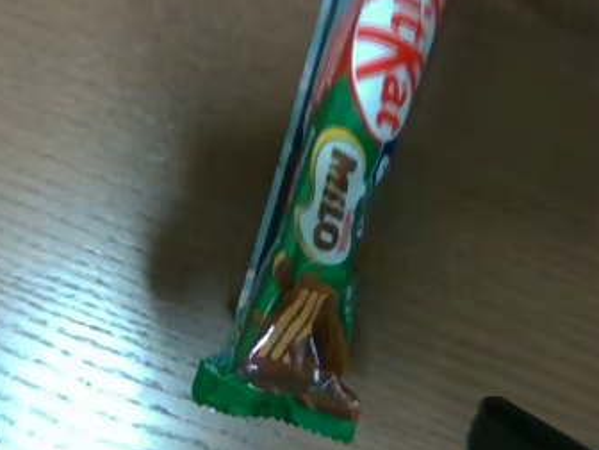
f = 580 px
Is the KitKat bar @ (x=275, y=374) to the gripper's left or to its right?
The answer is right.
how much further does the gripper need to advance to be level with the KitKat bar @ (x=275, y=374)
2.6 centimeters along the approach axis.
